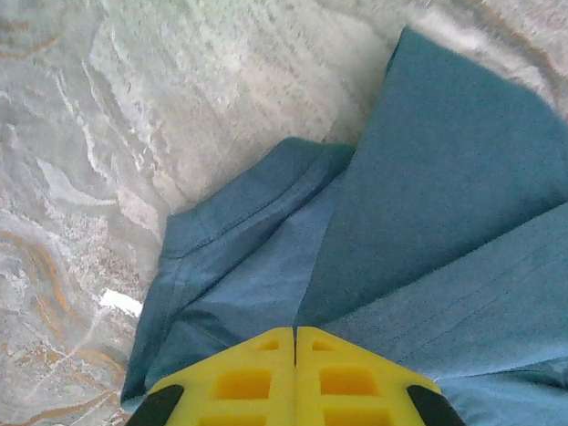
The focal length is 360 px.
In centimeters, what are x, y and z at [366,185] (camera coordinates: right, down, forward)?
(3.8, -1.2, 16.3)

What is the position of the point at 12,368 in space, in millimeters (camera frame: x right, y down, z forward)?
(-134, 76, 176)

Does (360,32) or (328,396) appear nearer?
(328,396)

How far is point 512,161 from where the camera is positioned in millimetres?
173

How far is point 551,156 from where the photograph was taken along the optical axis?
0.177 m

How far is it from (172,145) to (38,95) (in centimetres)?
6.2

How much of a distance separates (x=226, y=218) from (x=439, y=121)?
111mm

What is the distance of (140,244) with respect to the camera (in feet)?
0.577

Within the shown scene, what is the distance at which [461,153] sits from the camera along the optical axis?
0.168 m

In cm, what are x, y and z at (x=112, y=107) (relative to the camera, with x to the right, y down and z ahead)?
(-7.9, -4.9, 16.6)

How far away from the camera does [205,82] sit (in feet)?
0.557

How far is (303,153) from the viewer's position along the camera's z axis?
0.175 meters

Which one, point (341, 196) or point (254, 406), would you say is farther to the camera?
point (341, 196)

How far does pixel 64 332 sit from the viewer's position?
177 mm

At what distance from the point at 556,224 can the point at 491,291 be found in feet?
0.140

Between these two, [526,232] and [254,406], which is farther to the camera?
[526,232]

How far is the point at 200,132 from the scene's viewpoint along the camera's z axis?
6.80 inches

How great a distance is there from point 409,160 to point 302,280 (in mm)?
78

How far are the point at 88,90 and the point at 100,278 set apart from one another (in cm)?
8.9

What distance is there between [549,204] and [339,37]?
0.441ft

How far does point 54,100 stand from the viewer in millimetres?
162
